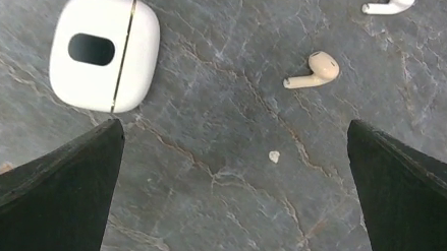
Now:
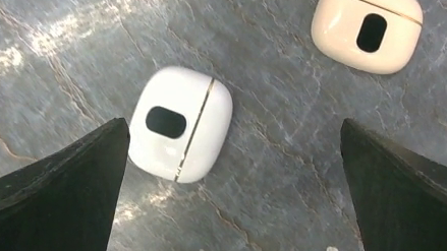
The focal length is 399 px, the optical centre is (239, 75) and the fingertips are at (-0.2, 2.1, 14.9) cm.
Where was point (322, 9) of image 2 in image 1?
out of view
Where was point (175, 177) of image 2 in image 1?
[111, 107]
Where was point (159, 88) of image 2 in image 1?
[78, 14]
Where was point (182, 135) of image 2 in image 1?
[111, 61]
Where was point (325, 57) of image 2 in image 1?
out of view
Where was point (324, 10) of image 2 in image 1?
out of view
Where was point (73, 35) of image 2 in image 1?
out of view
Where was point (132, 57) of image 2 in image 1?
out of view
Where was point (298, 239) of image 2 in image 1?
[242, 150]
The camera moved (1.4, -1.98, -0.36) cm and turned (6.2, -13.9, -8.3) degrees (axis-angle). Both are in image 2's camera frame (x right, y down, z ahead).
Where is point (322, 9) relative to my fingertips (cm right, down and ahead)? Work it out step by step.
Same point in image 1: out of view, so can't triangulate
Depth by eye ≈ 19.7 cm
Right of the camera = (x − centre x) × depth / focal length = (322 − 239) × 19.7 / 399 = 4.1 cm
Down from the camera = (y − centre y) × depth / focal length = (9 − 75) × 19.7 / 399 = -3.3 cm
From the fingertips = (right, down, depth) − fingertips = (4.1, -3.3, 19.7) − (-0.2, 2.1, 14.9) = (4.3, -5.4, 4.8) cm
Between the fingers? no
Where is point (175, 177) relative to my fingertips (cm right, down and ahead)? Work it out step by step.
Same point in image 1: (111, 107)
Lens distortion: small
Corrected for the turn = (111, 107) rotated by (-6.2, 13.9, 8.3) degrees = (205, 137)
Disparity in y = 137 − 177 = -40 px
Pixels from centre = 137 − 75 = 62 px
Depth = (focal length × move down − pixels from centre × move ahead) / disparity = (399 × (-1.98) − 62 × (-0.36)) / (-40) = (-790.02 − (-22.32)) / (-40) = -767.7 / (-40) = 19.2 cm
Right of the camera = (x − centre x) × depth / focal length = (175 − 239) × 19.2 / 399 = -3.1 cm
Down from the camera = (y − centre y) × depth / focal length = (177 − 75) × 19.2 / 399 = 4.9 cm
From the fingertips = (right, down, depth) − fingertips = (-3.1, 4.9, 19.2) − (-0.2, 2.1, 14.9) = (-2.9, 2.8, 4.3) cm
Between the fingers? no
